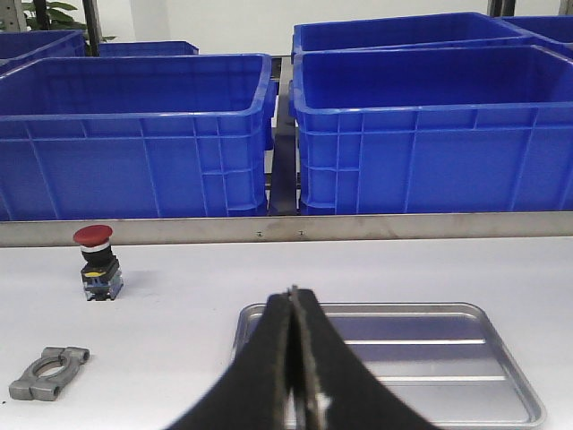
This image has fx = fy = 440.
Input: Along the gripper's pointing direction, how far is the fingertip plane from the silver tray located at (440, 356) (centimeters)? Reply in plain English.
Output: The remaining forward travel before the fingers are even with the silver tray located at (440, 356) is 21.4 centimeters.
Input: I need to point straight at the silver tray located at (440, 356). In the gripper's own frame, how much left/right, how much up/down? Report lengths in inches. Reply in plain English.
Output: The in-plane displacement from the gripper axis to the silver tray located at (440, 356) amounts to 5.1 inches right and 7.2 inches down.
